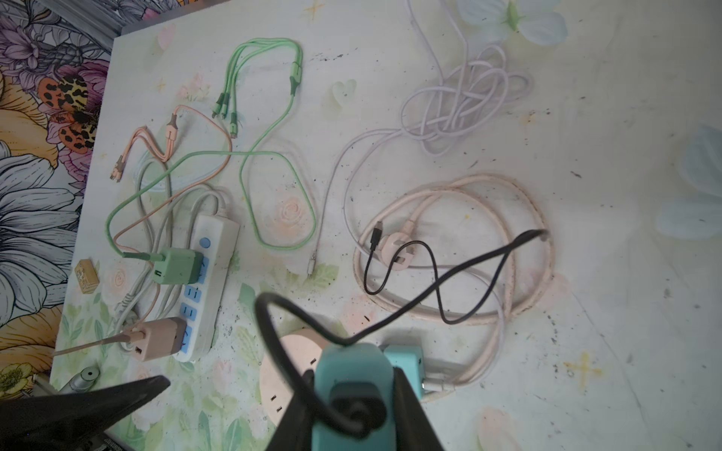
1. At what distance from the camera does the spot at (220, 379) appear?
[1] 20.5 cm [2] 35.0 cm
[2] 35.0 cm
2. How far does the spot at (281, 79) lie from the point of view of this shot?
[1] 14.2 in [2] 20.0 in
[1] 14.2 in
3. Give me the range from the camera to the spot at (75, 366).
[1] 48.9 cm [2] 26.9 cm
[1] 48.9 cm
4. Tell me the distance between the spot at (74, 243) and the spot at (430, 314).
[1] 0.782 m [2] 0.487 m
[1] 0.782 m
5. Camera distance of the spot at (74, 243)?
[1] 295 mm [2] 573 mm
[2] 573 mm
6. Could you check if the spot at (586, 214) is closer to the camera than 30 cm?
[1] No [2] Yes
[2] Yes
